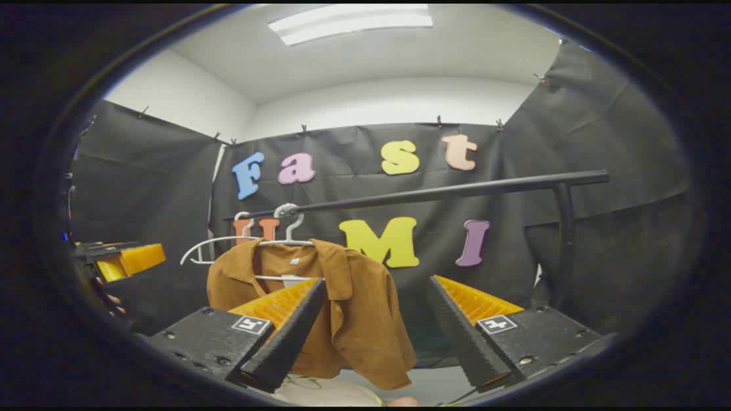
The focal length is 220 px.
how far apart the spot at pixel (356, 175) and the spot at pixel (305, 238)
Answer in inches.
20.9
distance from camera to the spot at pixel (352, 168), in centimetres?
133.3
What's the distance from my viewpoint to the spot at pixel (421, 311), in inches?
37.7
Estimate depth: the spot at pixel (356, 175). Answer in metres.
1.308
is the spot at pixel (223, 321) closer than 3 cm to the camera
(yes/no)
no
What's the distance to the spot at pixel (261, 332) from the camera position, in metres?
0.068
